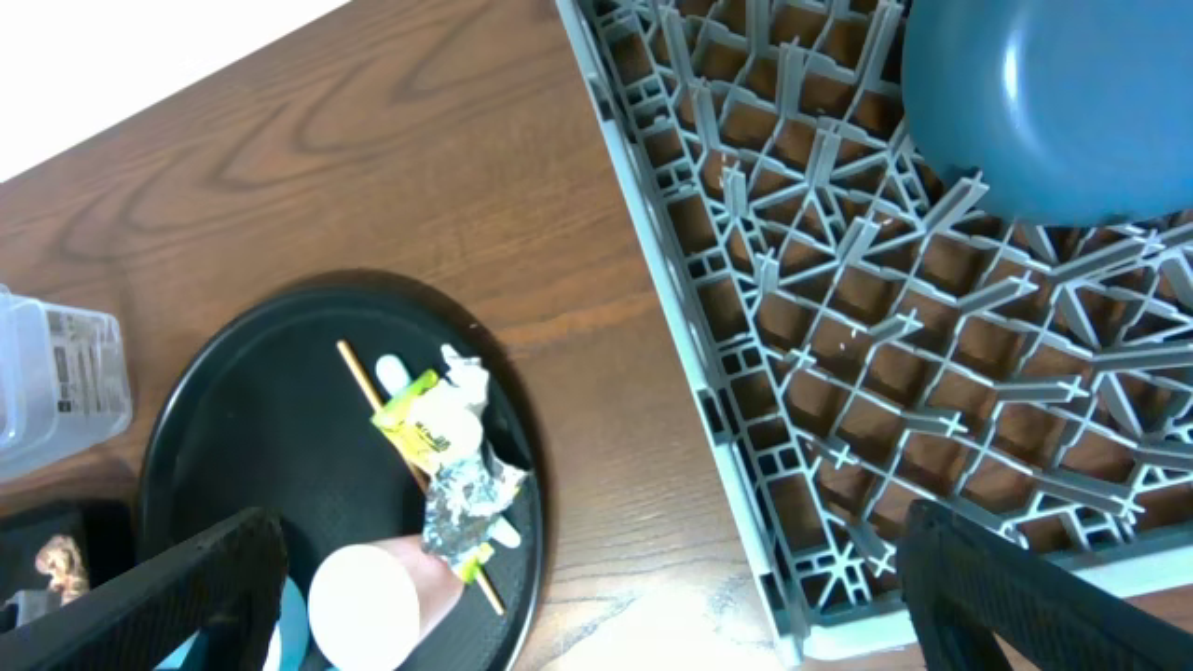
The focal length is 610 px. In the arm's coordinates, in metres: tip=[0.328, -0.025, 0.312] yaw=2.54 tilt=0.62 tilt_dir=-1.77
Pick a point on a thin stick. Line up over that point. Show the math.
Thin stick: at (342, 345)
Where the gripper would land: (711, 459)
Error right in the image ≈ -0.293 m
Error up in the image ≈ 0.075 m
Image right, in the arm's axes = (cos(yaw), sin(yaw)) = (cos(2.54), sin(2.54)) = (-0.824, 0.566)
Image up, in the arm's axes = (-sin(yaw), cos(yaw)) = (-0.566, -0.824)
Move = error right · image right + error up · image up = -0.293 · (-0.824, 0.566) + 0.075 · (-0.566, -0.824) = (0.199, -0.228) m
New position = tip + move = (0.328, -0.025) + (0.199, -0.228) = (0.527, -0.253) m
Distance to move = √(0.199² + (-0.228)²) = 0.303 m
Lined up already (within 0.02 m)? 0.303 ≥ 0.02, so no
